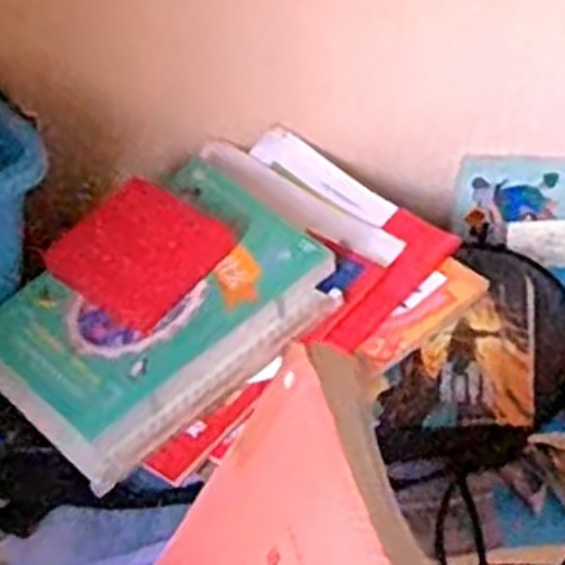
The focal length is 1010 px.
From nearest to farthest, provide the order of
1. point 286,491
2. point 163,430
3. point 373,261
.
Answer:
point 286,491 → point 163,430 → point 373,261

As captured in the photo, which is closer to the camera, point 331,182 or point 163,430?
point 163,430

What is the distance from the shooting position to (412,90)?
80.0 centimetres

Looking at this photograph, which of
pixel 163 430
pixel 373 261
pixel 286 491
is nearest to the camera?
pixel 286 491

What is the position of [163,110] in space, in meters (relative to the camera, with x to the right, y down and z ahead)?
(-0.091, -0.131, 0.803)

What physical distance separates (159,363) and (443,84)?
0.321 m

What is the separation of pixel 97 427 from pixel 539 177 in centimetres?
42.0

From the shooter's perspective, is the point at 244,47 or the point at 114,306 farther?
the point at 244,47

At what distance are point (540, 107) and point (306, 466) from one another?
514 mm

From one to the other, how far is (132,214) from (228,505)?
369 millimetres

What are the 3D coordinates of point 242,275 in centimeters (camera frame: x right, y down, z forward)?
(-2.7, -0.4, 71.3)

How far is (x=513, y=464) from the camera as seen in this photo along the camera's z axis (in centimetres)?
68.4

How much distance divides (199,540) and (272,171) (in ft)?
1.342

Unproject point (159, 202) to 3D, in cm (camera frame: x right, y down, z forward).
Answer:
(-9.1, -5.8, 76.3)

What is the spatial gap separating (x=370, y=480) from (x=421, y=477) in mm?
334

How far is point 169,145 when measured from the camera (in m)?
0.813

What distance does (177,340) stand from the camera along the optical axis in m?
0.684

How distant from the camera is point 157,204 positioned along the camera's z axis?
0.762m

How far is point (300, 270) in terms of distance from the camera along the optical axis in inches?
28.05

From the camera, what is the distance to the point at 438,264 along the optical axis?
75.0 cm

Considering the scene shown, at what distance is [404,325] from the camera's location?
71.8cm

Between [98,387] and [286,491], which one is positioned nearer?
[286,491]

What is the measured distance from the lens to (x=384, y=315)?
28.37 inches
